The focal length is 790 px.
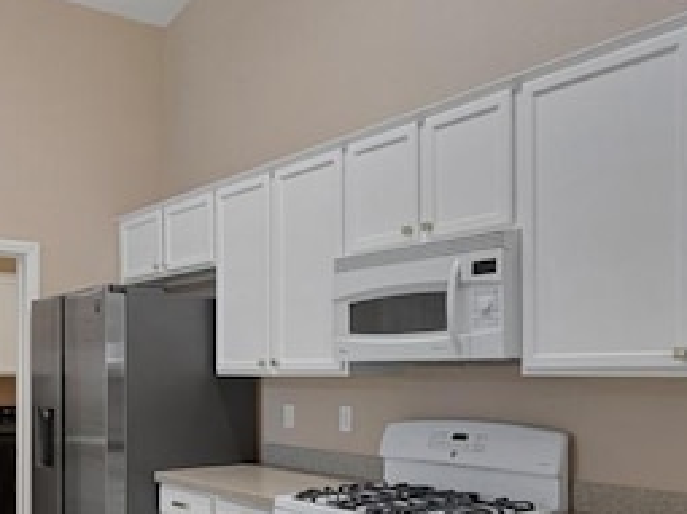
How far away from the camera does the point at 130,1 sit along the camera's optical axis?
187 inches

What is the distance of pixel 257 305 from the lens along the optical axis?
350 cm

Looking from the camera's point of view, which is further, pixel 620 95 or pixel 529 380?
pixel 529 380

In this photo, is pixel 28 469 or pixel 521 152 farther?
pixel 28 469

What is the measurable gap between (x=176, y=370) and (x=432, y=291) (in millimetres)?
1460

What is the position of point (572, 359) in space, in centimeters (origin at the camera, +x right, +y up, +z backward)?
(65, -31, -244)

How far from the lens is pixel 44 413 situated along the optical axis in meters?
3.97

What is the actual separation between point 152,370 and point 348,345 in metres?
1.06

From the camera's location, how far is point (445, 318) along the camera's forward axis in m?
2.69

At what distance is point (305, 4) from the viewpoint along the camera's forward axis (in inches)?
159

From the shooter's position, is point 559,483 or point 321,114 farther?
point 321,114

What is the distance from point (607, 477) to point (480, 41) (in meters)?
1.66

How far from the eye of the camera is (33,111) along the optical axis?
439cm

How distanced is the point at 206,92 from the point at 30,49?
1.02m

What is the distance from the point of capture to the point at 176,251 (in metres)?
4.03

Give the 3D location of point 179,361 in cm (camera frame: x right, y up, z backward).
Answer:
(-79, -50, -367)

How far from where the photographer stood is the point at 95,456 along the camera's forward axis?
3.58 meters

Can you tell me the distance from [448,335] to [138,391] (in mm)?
1564

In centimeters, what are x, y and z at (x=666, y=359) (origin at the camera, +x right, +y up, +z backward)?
(83, -28, -224)

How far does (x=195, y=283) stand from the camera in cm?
418

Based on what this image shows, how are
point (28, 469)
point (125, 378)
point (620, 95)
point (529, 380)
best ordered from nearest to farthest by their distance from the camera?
1. point (620, 95)
2. point (529, 380)
3. point (125, 378)
4. point (28, 469)

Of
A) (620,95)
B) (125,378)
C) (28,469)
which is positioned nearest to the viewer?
(620,95)

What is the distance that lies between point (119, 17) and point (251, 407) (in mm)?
2561
